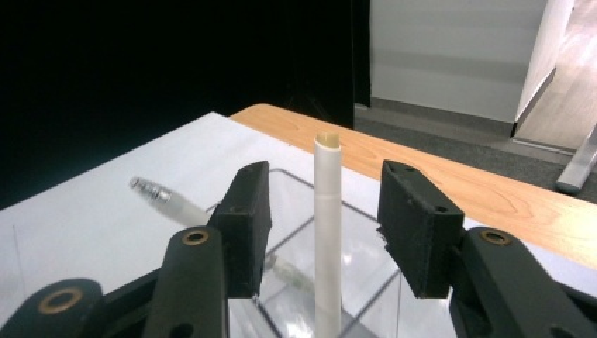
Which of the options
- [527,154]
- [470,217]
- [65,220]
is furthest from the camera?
[527,154]

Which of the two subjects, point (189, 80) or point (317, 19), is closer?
point (189, 80)

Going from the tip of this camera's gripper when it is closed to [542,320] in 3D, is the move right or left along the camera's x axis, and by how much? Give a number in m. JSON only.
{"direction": "right", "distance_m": 0.029}

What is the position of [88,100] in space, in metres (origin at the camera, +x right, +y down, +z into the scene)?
(-0.495, -0.160, 0.717)

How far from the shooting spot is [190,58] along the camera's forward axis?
88.8cm

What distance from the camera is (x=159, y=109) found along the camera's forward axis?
857mm

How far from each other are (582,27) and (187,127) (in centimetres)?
335.0

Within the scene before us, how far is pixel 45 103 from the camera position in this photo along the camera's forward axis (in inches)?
25.99

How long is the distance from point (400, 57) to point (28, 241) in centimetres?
163.5

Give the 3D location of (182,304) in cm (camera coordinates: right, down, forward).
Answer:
(-1.9, 2.3, 5.1)

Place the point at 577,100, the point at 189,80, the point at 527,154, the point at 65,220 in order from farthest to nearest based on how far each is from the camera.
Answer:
the point at 577,100, the point at 527,154, the point at 189,80, the point at 65,220

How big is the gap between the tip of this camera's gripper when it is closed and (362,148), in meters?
0.301

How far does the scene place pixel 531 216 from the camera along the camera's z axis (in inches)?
10.62

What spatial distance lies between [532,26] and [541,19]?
0.031 metres

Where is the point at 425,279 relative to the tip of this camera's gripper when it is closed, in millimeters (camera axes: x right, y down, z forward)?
(23, 21, -37)

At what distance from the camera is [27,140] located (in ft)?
2.148

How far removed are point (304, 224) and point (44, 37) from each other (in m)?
0.774

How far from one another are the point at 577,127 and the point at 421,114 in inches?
26.59

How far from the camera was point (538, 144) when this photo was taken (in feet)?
4.378

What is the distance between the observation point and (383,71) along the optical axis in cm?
169.4

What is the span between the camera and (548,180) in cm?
118.2

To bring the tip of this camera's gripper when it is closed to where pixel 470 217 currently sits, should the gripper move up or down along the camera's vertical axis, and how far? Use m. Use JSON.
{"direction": "down", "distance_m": 0.039}

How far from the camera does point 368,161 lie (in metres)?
0.377

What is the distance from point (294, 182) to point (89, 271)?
22.6 centimetres

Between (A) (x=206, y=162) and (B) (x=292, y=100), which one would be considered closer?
(A) (x=206, y=162)

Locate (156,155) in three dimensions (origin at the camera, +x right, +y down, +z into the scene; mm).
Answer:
(-196, -18, 424)

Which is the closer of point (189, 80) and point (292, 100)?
point (189, 80)
